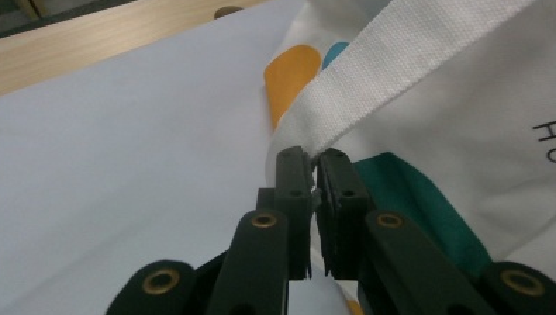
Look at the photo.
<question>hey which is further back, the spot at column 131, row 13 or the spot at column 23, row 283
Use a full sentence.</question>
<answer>In this photo, of the spot at column 131, row 13 and the spot at column 23, row 283, the more distant one is the spot at column 131, row 13.</answer>
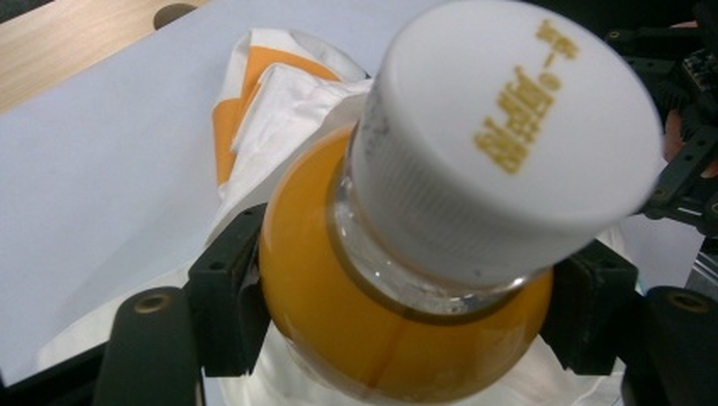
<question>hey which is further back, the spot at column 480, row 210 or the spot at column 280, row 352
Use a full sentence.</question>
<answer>In this photo, of the spot at column 480, row 210 and the spot at column 280, row 352, the more distant one is the spot at column 280, row 352.</answer>
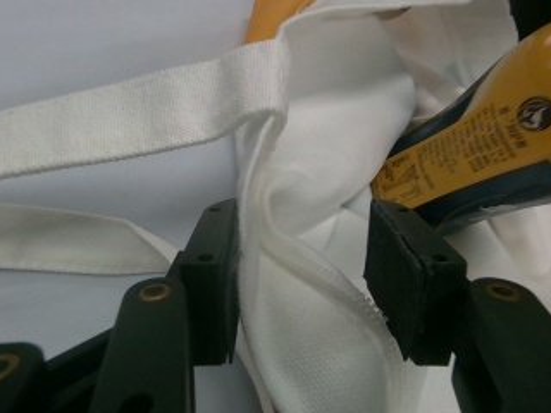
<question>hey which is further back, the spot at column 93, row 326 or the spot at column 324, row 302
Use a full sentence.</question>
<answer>In this photo, of the spot at column 93, row 326 and the spot at column 324, row 302, the more distant one is the spot at column 93, row 326.</answer>
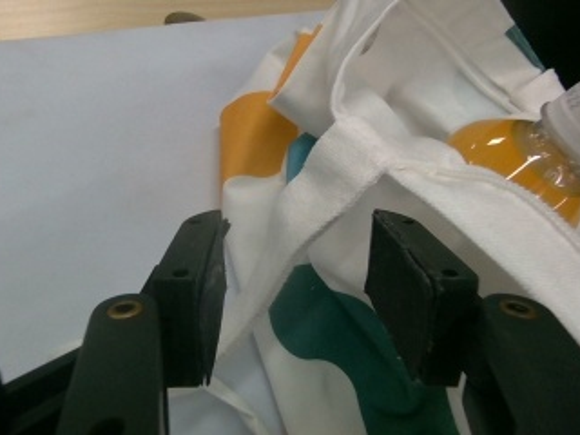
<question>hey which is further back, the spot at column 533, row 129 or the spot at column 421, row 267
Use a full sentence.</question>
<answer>In this photo, of the spot at column 533, row 129 and the spot at column 421, row 267, the more distant one is the spot at column 533, row 129.</answer>
